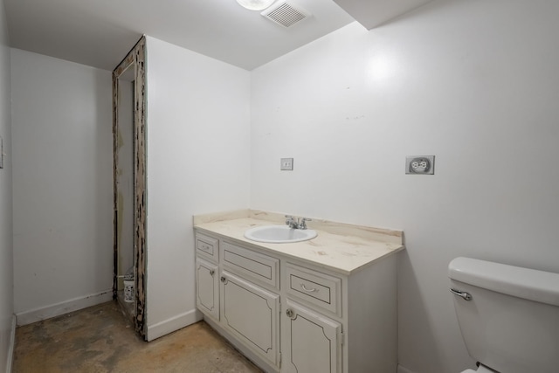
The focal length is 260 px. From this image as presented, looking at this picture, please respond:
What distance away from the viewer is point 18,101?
206 cm

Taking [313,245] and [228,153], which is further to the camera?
[228,153]

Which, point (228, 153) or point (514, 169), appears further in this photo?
point (228, 153)

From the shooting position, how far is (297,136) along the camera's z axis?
2057 millimetres

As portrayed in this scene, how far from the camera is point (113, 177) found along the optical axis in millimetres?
2510

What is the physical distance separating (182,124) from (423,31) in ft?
5.69

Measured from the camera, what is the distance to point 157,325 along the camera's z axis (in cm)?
193

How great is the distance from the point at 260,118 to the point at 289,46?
647mm

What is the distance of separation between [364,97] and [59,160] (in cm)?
257

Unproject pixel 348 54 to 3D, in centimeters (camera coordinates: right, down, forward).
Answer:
(47, -88, 172)

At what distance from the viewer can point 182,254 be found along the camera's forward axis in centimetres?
209

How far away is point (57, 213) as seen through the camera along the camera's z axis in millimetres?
2252

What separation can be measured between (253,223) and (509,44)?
192 cm

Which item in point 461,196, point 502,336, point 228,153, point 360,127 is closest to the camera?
point 502,336

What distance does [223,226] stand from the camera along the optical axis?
6.75 ft

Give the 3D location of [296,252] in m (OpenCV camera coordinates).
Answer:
(0.09, 0.35, 1.35)

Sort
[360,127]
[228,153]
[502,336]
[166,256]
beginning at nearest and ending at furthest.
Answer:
1. [502,336]
2. [360,127]
3. [166,256]
4. [228,153]

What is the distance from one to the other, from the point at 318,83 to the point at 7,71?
2.19 metres

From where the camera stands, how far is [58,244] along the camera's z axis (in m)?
2.26

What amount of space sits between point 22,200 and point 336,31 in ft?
9.17

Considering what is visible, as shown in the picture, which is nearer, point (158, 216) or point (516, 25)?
point (516, 25)

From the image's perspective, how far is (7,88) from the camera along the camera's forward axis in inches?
69.8

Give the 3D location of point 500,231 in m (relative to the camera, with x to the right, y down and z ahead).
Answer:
(1.02, 0.21, 1.19)
